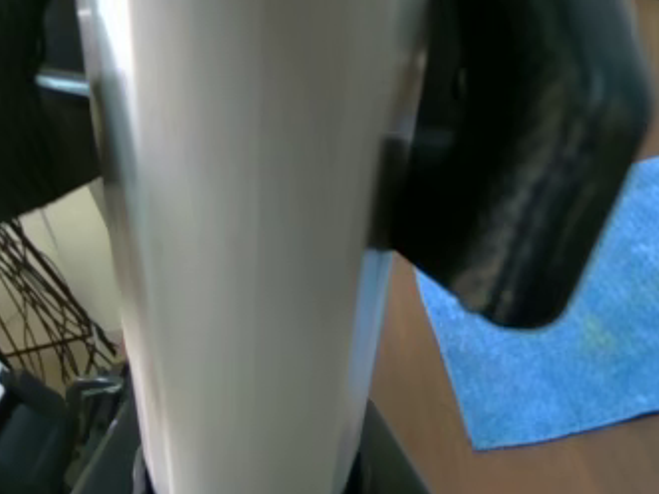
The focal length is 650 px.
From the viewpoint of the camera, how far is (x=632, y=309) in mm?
533

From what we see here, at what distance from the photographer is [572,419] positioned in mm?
466

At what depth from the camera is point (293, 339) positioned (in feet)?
0.198

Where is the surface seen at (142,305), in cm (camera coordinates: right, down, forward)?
(-1.8, 0.6, 6.1)

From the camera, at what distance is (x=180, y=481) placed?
70 millimetres

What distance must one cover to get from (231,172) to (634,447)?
0.461m

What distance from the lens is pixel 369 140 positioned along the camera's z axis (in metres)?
0.052

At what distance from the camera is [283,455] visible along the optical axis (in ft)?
0.223

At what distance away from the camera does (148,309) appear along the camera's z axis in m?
0.060

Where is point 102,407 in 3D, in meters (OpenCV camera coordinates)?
(-0.143, 0.101, 0.401)

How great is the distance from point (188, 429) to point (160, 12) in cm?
4.1

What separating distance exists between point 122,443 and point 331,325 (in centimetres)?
4.0

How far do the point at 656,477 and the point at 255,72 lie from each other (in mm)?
453

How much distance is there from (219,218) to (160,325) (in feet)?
0.046

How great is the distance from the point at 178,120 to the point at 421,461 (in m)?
0.456

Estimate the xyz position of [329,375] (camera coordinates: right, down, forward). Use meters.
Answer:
(0.000, 0.012, 0.065)

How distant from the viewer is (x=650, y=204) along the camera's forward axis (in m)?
0.629

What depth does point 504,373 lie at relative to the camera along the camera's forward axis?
1.675ft
